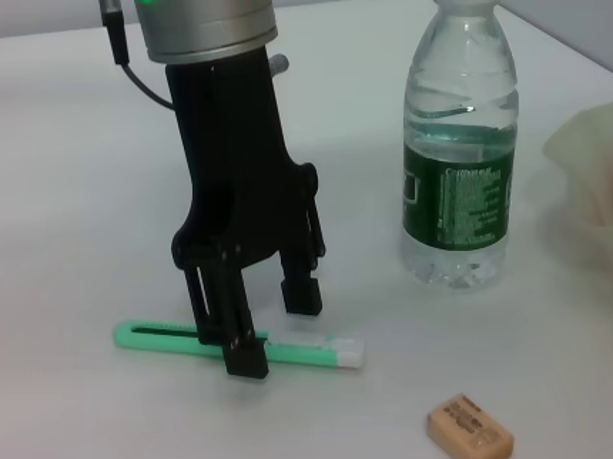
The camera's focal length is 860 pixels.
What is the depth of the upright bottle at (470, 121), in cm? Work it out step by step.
True span ≈ 5.8 cm
Opposite edges: (403, 120), (516, 122)
Span in the image = √((516 - 403)² + (122 - 120)²) = 113 px
Distance from the camera = focal length × true span / span in the image = 860 × 5.8 / 113 = 44.1 cm
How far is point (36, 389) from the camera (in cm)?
40.5
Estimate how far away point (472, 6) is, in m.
0.41
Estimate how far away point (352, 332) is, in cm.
44.3
